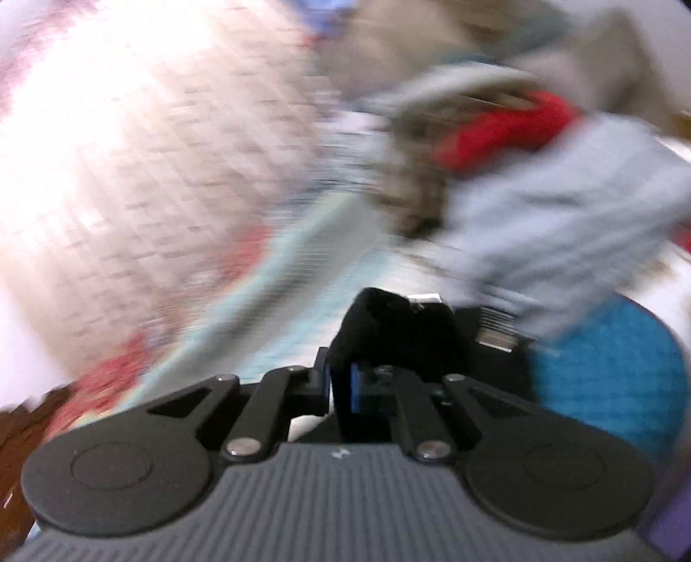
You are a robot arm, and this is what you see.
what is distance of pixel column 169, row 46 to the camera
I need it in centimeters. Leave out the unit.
113.4

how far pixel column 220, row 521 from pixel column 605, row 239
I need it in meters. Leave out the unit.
0.270

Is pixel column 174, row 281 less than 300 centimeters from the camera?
Yes.

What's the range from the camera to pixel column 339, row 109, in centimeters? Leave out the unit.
136.1

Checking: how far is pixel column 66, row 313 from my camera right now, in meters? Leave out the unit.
1.307

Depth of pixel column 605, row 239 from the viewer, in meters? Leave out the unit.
0.180

